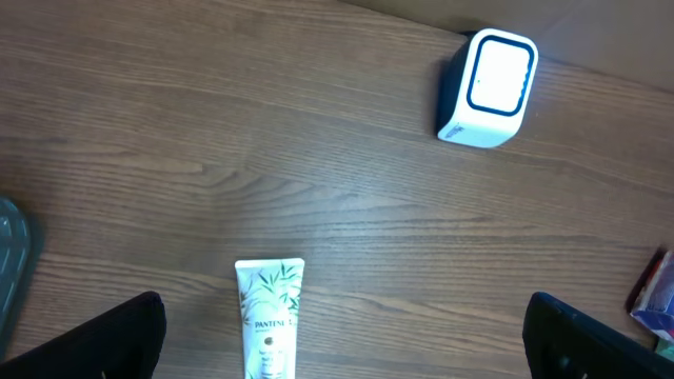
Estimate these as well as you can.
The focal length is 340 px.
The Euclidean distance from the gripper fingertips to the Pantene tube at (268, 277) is 12 in.
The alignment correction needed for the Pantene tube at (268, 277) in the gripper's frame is 3 in to the left and 7 in down.
